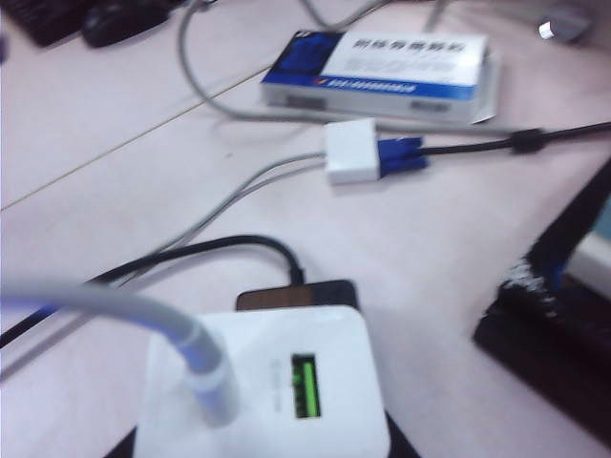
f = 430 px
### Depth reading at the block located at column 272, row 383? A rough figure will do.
about 8 centimetres

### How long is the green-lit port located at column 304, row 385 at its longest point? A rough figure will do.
about 1 centimetre

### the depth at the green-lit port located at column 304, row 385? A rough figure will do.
about 8 centimetres

